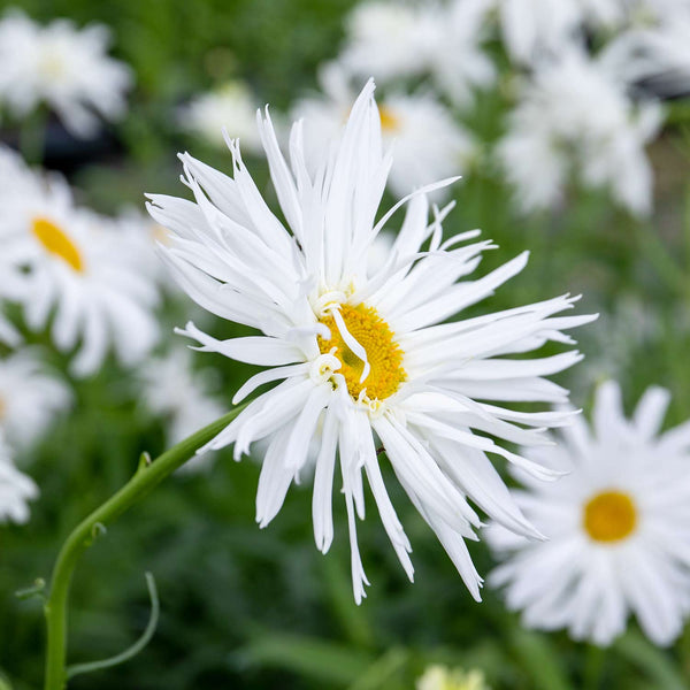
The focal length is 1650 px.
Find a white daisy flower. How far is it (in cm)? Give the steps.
Position in the image: (366, 339)
Edge pixels: (228, 142), (522, 533)
Apparent span = √((522 - 228)² + (533 - 142)²) = 489 px
Actual span ≈ 9.6 cm
Distance from the camera = focal length × actual span / apparent span = 1650 × 9.6 / 489 = 32.4 cm
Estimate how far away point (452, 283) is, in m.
0.348
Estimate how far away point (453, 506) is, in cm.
31.1
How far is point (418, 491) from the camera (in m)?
0.313
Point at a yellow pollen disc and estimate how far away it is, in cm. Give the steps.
Position in the image: (374, 349)
Edge pixels: (340, 305), (389, 395)
Apparent span = √((389 - 340)² + (395 - 305)²) = 102 px
Actual span ≈ 2.1 cm
Distance from the camera = focal length × actual span / apparent span = 1650 × 2.1 / 102 = 34.0 cm
